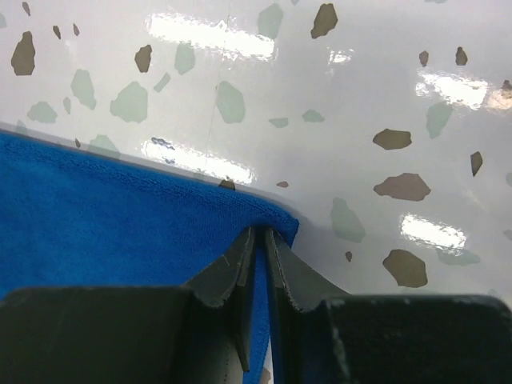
Does the direction the gripper faces take it within 5 cm of the blue cloth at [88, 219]? Write 1 for yes and 0 for no. 0
What distance along the pointing axis separates the jaws from the blue cloth (cm)? 2.4 cm
